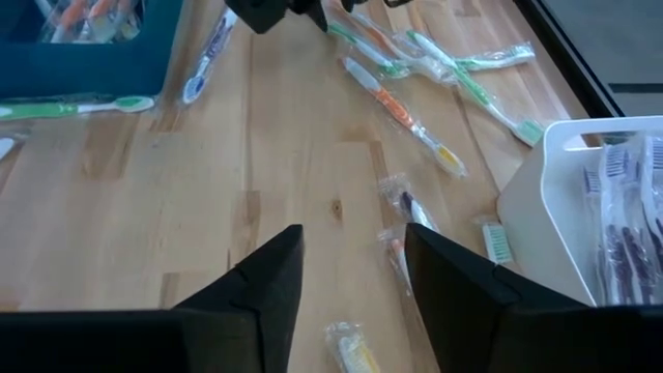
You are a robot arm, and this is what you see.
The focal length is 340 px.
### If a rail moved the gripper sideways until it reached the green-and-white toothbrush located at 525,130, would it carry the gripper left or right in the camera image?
Right

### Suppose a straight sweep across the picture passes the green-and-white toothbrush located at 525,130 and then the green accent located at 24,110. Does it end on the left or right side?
Left

